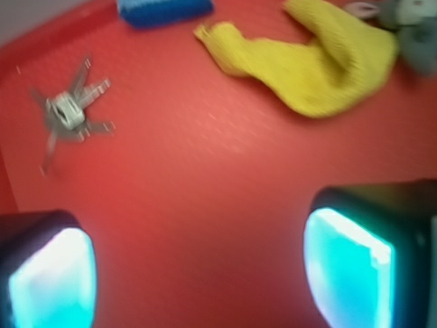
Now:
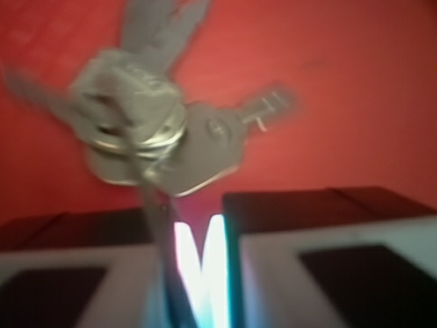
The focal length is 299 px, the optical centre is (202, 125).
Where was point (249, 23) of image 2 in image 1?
[110, 73]
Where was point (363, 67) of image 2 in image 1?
[161, 82]
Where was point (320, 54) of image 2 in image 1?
[141, 80]
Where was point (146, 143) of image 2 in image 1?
[70, 122]
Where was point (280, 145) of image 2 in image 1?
[123, 119]
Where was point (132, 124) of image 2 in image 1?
[66, 116]
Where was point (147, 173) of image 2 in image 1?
[73, 133]
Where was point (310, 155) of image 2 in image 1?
[136, 123]
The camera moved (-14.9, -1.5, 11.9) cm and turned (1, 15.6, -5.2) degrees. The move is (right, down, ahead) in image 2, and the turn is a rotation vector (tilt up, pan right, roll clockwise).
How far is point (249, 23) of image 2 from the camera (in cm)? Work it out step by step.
Same point in image 1: (110, 73)
Lens distortion: small
With the camera's turn undone = (110, 73) rotated by (-1, -15.6, 5.2) degrees = (17, 59)
Disparity in x = 17 - 249 = -232 px
Pixels from centre = 17 - 202 = -185 px
Depth = (focal length × move right - pixels from centre × move ahead) / disparity = (299 × (-14.9) - (-185) × 11.9) / (-232) = (-4455.1 - (-2201.5)) / (-232) = -2253.6 / (-232) = 9.7 cm
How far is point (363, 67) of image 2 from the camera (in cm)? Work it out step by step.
Same point in image 1: (161, 82)
Lens distortion: too large to triangulate
Depth ≈ 10.3 cm
